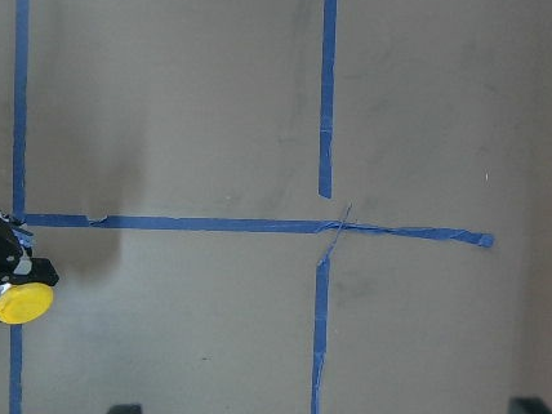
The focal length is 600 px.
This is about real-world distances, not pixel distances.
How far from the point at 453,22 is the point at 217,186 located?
22.4 cm

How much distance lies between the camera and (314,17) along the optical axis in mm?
463

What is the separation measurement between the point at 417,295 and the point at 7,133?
1.143 feet

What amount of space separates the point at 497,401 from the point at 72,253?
36.0cm

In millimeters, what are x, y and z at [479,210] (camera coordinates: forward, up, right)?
(473, -3, 160)

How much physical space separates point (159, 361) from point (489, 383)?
26.6 centimetres

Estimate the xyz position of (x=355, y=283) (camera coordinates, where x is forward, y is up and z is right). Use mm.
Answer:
(477, -61, 63)

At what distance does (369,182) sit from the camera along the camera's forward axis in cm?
47.2

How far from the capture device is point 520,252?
1.560 ft

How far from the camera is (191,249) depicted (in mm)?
475

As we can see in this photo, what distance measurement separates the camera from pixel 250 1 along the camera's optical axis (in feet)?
1.515

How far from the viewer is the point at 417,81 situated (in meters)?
0.466

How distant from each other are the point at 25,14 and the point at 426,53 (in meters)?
0.313

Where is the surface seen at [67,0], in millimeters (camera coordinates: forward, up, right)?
(462, 160, -161)

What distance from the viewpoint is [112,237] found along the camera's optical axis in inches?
18.70

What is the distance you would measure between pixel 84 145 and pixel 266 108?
14.6 centimetres

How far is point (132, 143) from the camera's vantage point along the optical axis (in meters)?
0.470

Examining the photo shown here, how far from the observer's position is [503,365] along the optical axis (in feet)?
1.581
